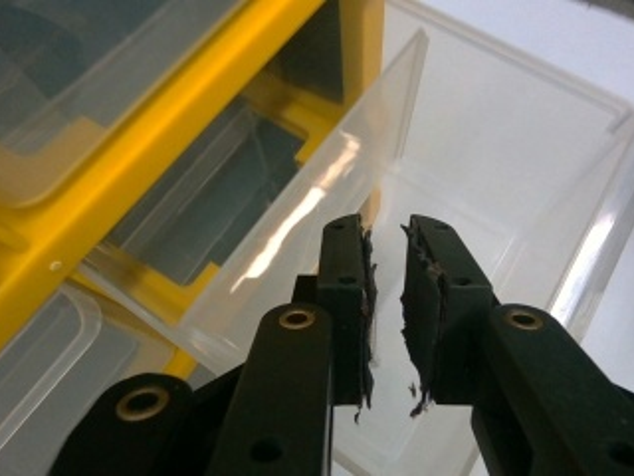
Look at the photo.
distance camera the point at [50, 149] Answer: 8.6 cm
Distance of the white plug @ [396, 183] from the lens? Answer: no white plug in this image
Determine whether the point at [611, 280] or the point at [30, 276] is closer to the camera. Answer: the point at [30, 276]
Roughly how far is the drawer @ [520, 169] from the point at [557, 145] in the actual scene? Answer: 2.0 cm
